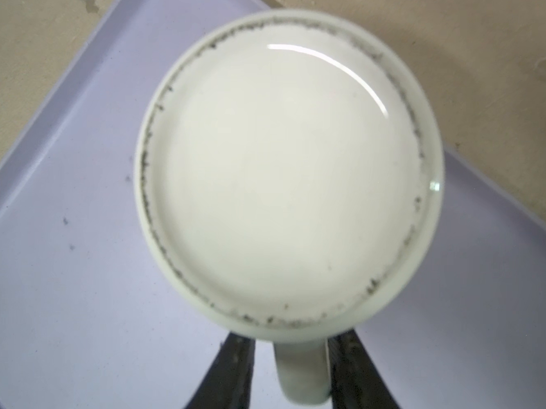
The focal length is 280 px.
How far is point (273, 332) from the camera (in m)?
0.065
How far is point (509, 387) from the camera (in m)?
0.131
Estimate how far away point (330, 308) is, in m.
0.064
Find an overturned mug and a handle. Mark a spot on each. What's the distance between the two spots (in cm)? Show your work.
Overturned mug: at (286, 169), depth ≈ 6.9 cm
Handle: at (303, 377), depth ≈ 8.0 cm
Difference across the image ≈ 5.6 cm
Depth difference = 8.0 − 6.9 = 1.1 cm
Straight-line distance = √(difference across the image² + depth difference²) = √(5.6² + 1.1²) = 5.7 cm
